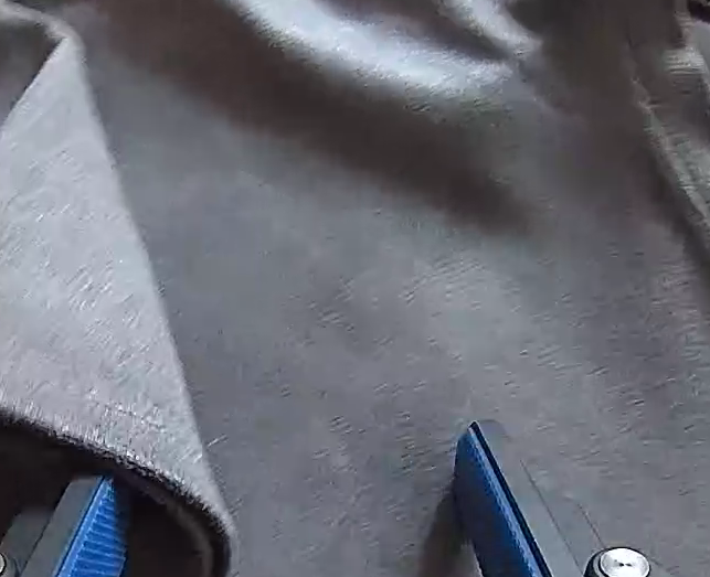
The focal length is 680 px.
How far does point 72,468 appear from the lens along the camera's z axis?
0.102 meters

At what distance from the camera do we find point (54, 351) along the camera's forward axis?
102 mm

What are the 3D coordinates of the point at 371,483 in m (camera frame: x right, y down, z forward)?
(0.003, 0.034, 0.118)

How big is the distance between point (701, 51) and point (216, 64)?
11.5 centimetres

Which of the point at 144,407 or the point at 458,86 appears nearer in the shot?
the point at 144,407

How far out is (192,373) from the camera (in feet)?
0.407

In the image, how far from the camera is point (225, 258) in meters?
0.134

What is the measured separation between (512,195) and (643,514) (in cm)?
6.8

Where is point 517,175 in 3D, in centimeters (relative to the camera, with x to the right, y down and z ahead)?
(3.4, -2.3, 14.0)

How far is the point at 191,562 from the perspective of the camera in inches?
4.16

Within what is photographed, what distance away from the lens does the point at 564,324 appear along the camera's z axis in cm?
12.9

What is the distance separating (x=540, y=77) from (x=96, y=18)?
111 mm

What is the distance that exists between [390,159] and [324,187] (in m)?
0.015

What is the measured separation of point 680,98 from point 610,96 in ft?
0.055

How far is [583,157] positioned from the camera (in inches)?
5.57

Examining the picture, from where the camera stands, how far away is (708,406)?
0.122 metres

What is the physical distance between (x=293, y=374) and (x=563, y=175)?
0.069m

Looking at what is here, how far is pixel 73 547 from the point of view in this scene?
8.0 cm

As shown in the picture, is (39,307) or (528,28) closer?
(39,307)

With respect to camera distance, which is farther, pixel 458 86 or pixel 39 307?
pixel 458 86

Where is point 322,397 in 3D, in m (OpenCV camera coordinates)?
(-0.006, 0.020, 0.124)
